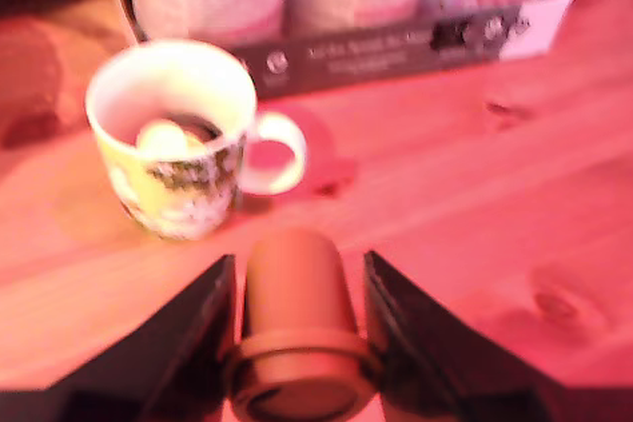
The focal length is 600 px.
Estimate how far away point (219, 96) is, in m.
0.33
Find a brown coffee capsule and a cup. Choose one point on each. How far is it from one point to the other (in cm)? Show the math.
Brown coffee capsule: pixel (302, 370), depth ≈ 9.4 cm
Cup: pixel (178, 192), depth ≈ 29.3 cm
Gap in the image plane ≈ 5.1 cm
Depth gap = 29.3 − 9.4 = 19.9 cm
Total distance = √(gap in the image plane² + depth gap²) = √(5.1² + 19.9²) = 20.5 cm
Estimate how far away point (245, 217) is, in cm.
34.7
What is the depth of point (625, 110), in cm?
42.9
